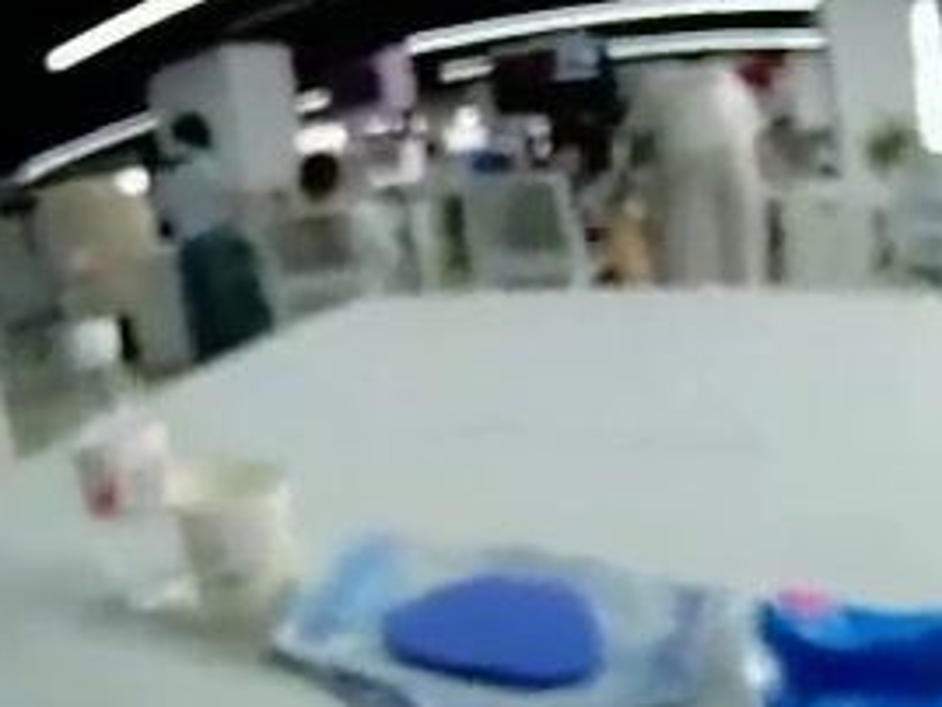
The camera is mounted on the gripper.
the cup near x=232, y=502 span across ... 59 millimetres
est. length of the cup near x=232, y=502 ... 88 millimetres
